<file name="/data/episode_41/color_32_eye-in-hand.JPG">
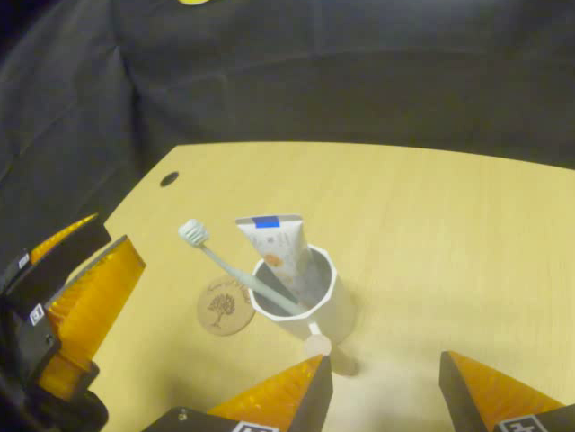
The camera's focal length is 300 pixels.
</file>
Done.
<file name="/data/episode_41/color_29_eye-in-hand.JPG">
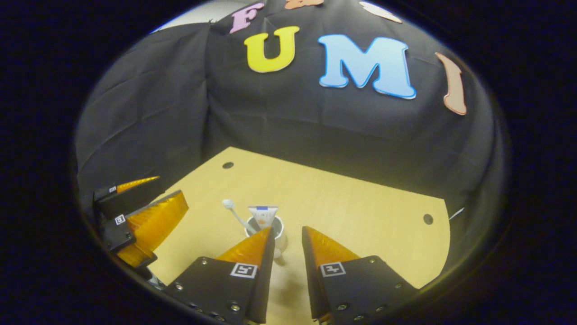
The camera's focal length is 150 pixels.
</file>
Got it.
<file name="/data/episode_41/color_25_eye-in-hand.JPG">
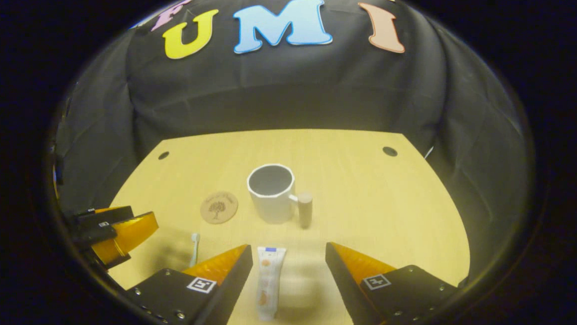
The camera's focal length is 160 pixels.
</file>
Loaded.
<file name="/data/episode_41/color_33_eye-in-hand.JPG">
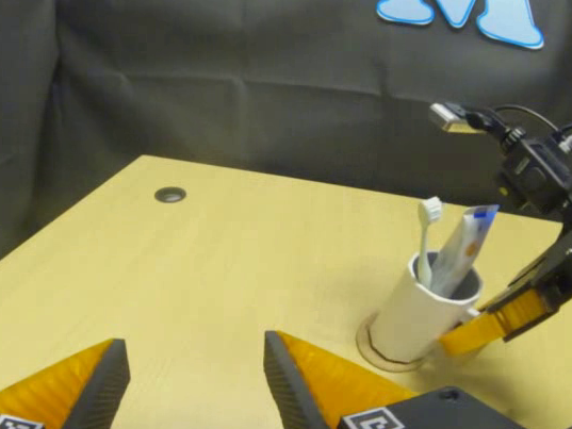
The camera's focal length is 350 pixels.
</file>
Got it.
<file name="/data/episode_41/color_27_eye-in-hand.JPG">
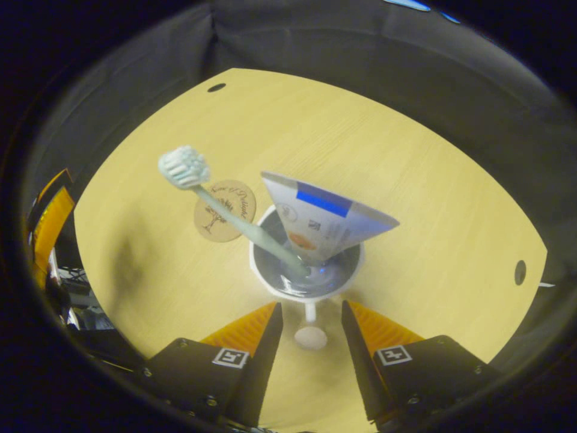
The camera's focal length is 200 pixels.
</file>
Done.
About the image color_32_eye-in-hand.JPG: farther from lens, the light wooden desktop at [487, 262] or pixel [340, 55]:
pixel [340, 55]
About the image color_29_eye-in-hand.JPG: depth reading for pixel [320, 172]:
829 millimeters
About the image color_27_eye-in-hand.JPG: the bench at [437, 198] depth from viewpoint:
228 millimeters
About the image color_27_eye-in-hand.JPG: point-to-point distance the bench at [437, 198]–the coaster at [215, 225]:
331 millimeters
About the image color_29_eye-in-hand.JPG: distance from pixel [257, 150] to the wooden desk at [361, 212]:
711 millimeters
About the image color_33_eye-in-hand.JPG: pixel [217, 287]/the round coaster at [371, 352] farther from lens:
pixel [217, 287]
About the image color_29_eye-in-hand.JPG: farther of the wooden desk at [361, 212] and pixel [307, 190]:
pixel [307, 190]
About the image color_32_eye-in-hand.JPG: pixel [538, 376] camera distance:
157 millimeters
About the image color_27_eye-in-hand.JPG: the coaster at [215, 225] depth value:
254 millimeters
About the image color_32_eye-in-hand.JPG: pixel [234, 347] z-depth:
317 millimeters
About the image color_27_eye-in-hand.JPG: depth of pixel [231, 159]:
293 millimeters
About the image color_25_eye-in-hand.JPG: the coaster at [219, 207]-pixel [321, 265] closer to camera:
pixel [321, 265]
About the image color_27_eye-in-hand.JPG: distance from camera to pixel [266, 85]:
379 millimeters
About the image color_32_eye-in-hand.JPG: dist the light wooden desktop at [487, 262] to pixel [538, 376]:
170 millimeters
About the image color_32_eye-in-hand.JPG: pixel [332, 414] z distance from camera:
222 millimeters
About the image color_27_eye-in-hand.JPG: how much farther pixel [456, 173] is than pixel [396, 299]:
46 millimeters
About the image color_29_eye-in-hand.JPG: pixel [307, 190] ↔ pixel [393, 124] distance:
535 millimeters
